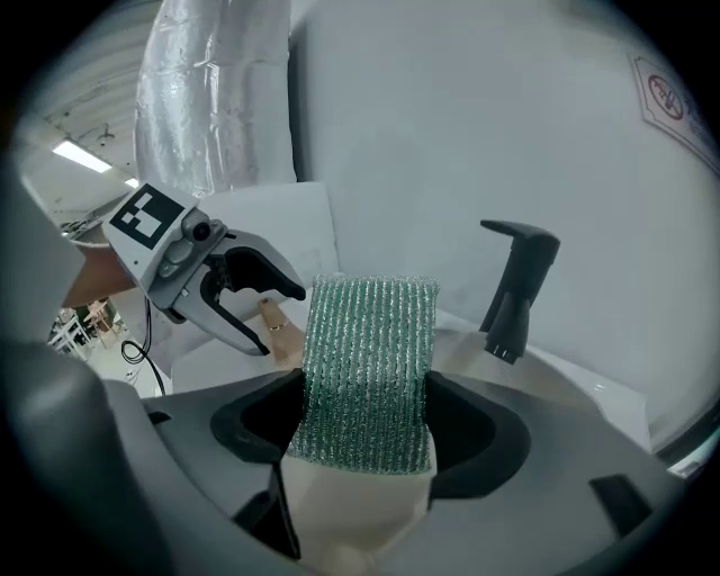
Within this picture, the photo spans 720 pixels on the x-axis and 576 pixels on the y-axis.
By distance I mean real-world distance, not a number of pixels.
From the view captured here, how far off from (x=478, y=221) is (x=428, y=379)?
10.07 inches

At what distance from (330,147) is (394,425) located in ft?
1.605

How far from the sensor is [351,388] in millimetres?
80

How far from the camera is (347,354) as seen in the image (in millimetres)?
88

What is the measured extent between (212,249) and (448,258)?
33.8 cm

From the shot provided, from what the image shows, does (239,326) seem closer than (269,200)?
Yes

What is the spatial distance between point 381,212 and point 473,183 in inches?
6.97

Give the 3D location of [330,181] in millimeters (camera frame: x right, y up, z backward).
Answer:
(-77, 263, -378)

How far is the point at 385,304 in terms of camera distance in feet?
0.316

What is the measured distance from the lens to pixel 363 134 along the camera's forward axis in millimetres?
274

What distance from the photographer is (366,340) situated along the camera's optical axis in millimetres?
90

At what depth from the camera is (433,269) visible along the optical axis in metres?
0.308

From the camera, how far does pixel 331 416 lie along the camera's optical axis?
7.5 centimetres

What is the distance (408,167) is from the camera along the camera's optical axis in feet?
0.842

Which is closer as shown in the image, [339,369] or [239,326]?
[339,369]

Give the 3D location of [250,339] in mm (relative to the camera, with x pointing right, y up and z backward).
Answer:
(-97, -45, -129)

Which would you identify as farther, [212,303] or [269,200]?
[269,200]

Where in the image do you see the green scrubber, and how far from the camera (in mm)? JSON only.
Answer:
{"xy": [369, 360], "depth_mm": 86}
